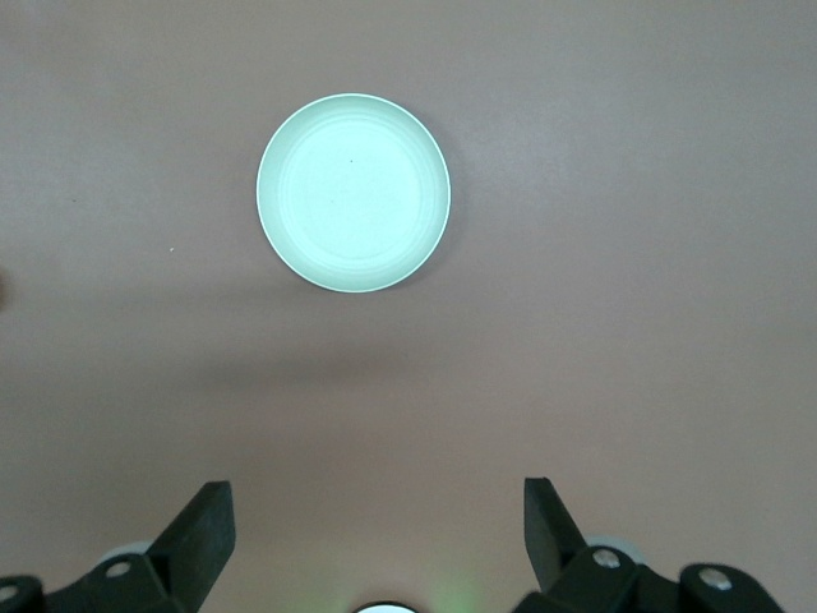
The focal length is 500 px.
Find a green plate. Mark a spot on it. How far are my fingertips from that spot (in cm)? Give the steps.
Where the fingertips would meet: pixel (379, 488), depth: about 16.4 cm
Green plate: pixel (352, 173), depth: about 58.4 cm
Forward = object depth - fingertip depth = 58.4 - 16.4 = 42.0 cm
Right of the fingertips: about -5.9 cm
Down from the fingertips: about -22.0 cm
Distance = sqrt(forward^2 + right^2 + down^2) = sqrt(42.0^2 + (-5.9)^2 + (-22.0)^2) = 47.8 cm
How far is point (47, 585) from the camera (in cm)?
71.7
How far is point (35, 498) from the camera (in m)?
0.688
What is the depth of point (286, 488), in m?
0.673
